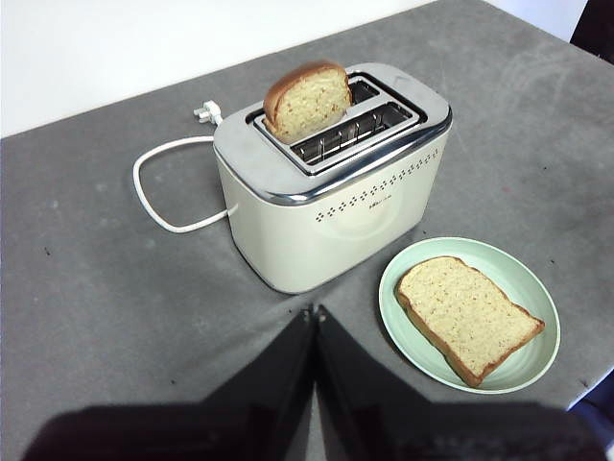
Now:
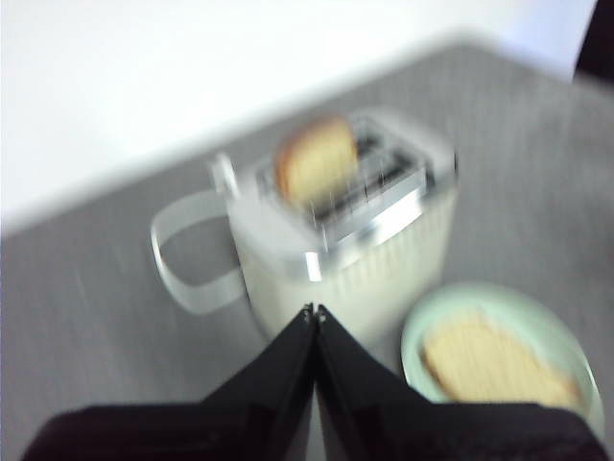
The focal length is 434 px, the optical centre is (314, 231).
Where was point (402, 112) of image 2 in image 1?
[396, 60]
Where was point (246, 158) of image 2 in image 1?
[231, 96]
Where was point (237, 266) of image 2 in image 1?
[219, 206]
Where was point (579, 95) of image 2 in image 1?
[575, 55]
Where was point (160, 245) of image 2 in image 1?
[139, 180]
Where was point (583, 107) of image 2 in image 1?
[577, 67]
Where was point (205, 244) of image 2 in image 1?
[186, 182]
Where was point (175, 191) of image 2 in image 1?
[155, 126]
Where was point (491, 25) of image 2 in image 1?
out of view
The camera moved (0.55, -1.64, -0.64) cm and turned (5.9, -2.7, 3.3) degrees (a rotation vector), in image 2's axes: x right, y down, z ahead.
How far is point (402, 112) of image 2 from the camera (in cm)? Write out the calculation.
Match in image 1: (396, 60)
Lens distortion: small
Without the rotation = (396, 60) rotated by (-5.9, 2.7, -3.3) degrees = (406, 104)
Disparity in y = 104 - 112 = -8 px, too small to triangulate
Depth by eye ≈ 89.9 cm
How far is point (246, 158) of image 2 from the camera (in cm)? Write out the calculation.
Match in image 1: (231, 96)
Lens distortion: small
Without the rotation = (231, 96) rotated by (-5.9, 2.7, -3.3) degrees = (248, 149)
Disparity in y = 149 - 158 = -9 px, too small to triangulate
Depth by eye ≈ 82.1 cm
